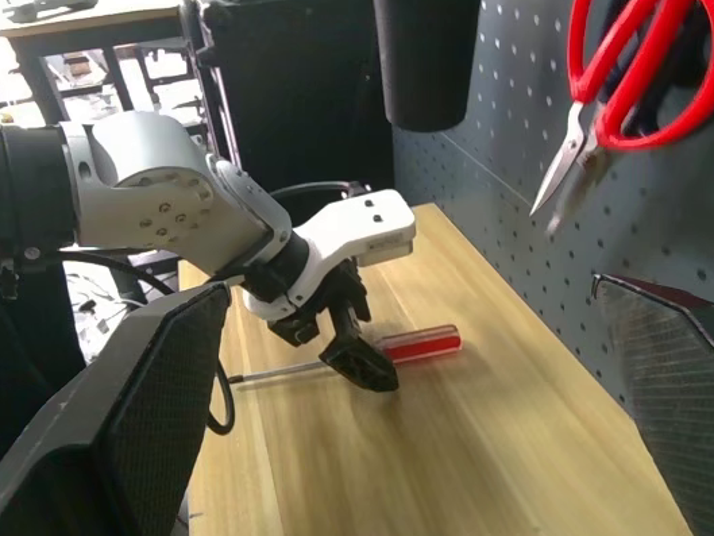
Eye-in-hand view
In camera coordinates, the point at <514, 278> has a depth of 46.8 centimeters.
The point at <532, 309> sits 44.8 centimeters from the camera.
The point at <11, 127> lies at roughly 23.5 centimeters from the camera.
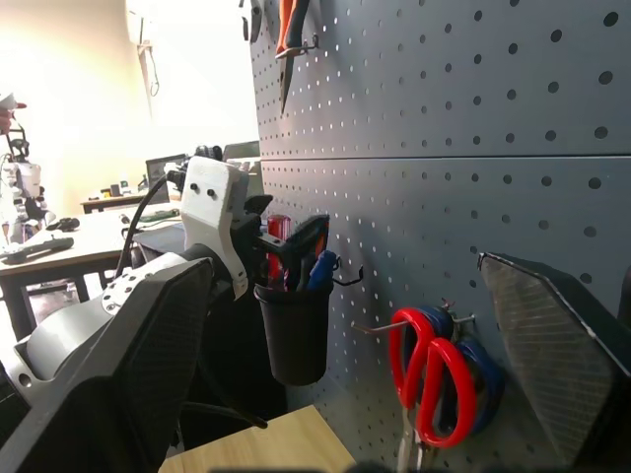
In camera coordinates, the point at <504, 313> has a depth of 9.5 centimeters.
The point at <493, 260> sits 10.1 centimeters from the camera.
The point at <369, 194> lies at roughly 35.7 centimeters from the camera.
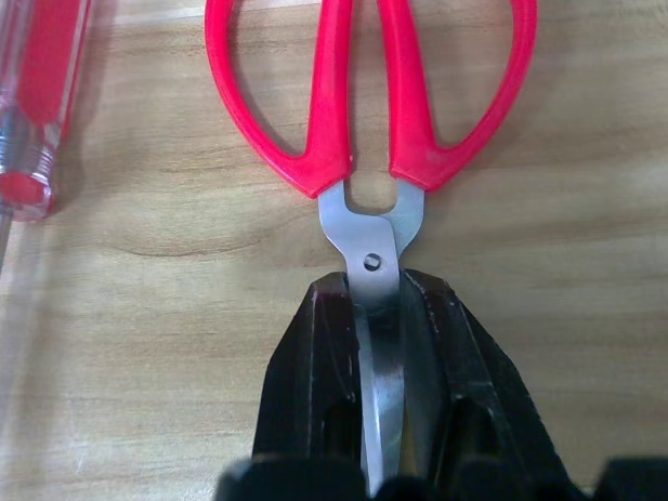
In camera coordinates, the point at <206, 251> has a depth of 11.6 centimeters.
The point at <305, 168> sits 11.1 centimeters from the camera.
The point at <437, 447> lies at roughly 6.9 centimeters from the camera.
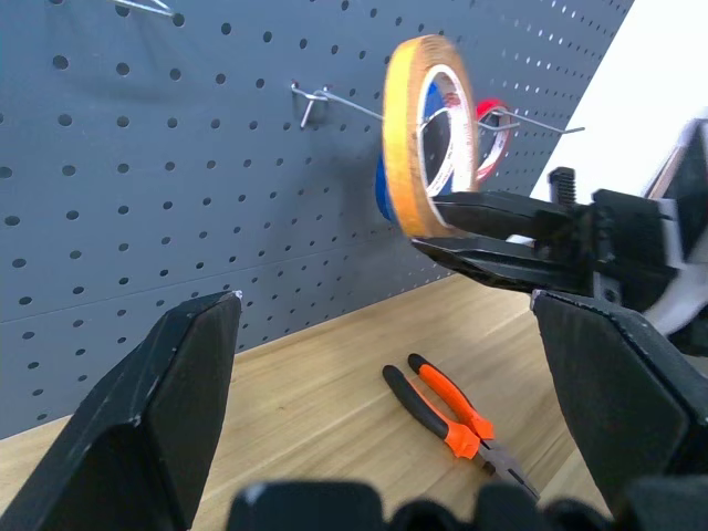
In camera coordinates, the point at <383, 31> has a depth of 27.2 centimeters.
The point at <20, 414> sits 26.1 centimeters from the camera.
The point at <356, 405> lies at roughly 35.4 centimeters from the camera.
